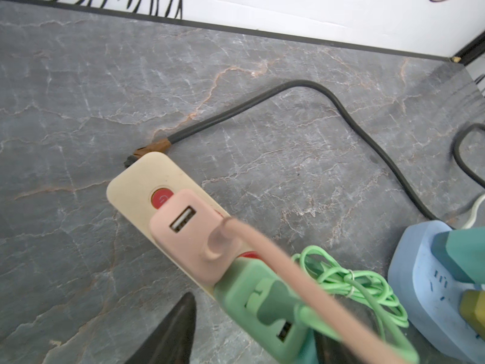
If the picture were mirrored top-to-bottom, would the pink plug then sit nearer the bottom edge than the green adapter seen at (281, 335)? yes
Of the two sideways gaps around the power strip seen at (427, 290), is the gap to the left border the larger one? yes
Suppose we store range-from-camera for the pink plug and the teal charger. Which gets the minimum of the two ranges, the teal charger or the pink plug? the pink plug
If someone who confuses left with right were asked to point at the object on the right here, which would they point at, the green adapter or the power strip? the green adapter
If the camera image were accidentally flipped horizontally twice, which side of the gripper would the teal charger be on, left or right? right
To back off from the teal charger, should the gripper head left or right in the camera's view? left
